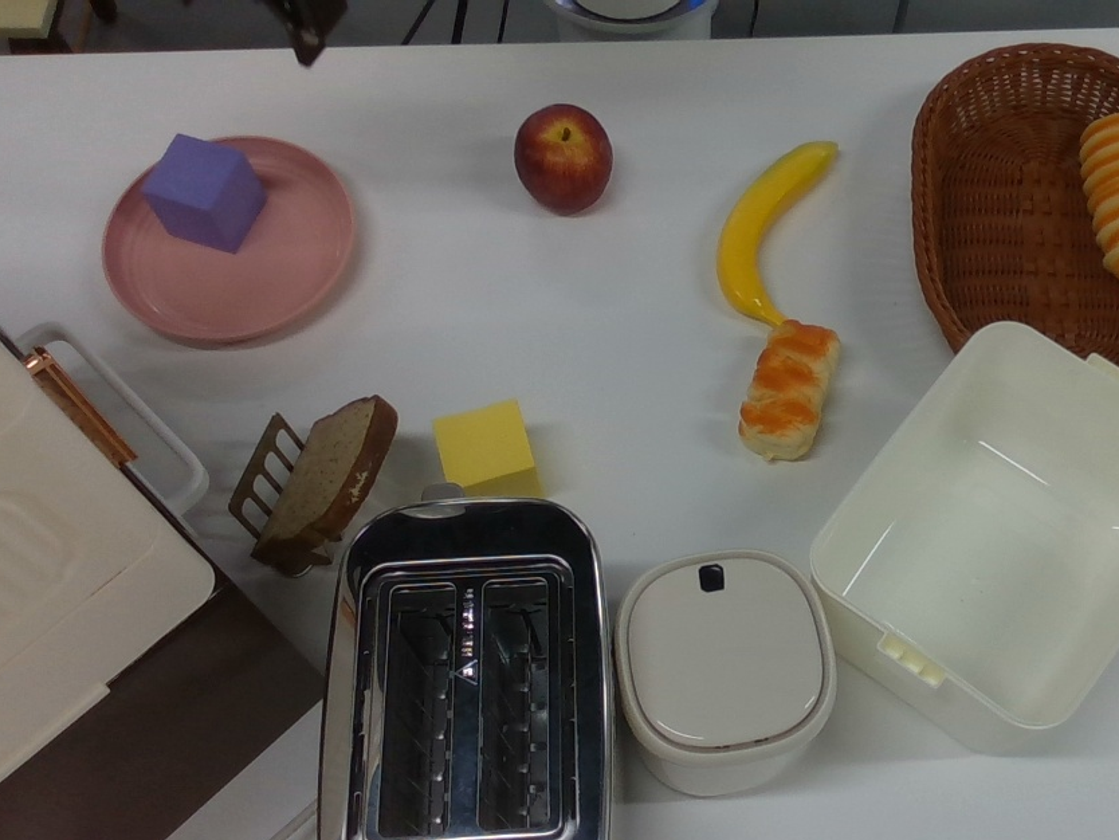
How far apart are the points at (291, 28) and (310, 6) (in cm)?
3.7
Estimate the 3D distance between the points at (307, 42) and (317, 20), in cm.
4.1
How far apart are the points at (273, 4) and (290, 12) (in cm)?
1.0
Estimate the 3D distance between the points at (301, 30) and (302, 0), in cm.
3.8
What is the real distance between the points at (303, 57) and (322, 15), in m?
0.049
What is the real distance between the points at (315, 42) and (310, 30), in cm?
3.4
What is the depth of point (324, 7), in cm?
71.6
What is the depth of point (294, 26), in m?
0.721
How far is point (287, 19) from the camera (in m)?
0.716
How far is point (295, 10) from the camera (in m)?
0.719
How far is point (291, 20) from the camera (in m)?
0.717
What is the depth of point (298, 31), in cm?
72.3
